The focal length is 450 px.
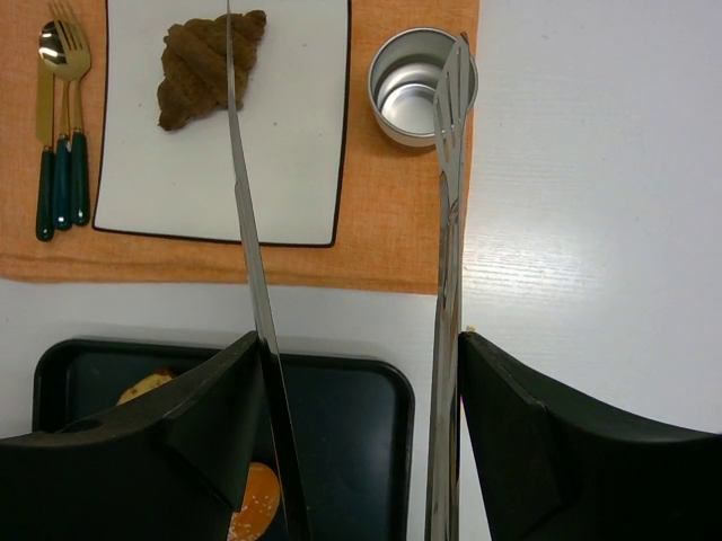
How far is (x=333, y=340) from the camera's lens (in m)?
0.406

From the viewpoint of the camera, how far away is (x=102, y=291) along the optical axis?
0.413 metres

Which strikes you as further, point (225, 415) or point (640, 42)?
point (640, 42)

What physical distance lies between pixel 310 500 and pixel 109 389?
21.6cm

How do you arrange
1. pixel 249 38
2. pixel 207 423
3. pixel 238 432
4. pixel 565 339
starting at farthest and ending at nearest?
1. pixel 565 339
2. pixel 249 38
3. pixel 238 432
4. pixel 207 423

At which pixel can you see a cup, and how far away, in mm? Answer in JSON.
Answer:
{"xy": [420, 83], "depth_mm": 375}

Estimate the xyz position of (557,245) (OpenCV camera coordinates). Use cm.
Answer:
(16.9, -2.8, 39.6)

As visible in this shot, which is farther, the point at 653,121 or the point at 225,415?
the point at 653,121

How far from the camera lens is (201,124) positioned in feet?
1.280

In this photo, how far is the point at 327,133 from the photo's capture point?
384 millimetres

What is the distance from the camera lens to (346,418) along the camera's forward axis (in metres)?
0.408

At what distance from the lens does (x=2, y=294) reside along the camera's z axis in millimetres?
416

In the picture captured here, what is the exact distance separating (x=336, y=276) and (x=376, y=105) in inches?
5.67

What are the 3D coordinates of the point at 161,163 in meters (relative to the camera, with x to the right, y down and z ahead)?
(-0.184, -0.099, 0.390)

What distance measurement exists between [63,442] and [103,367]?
1.366 ft

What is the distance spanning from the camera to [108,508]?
0.059 m

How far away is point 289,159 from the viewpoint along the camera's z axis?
1.267 ft

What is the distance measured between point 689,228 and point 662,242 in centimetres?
2.7
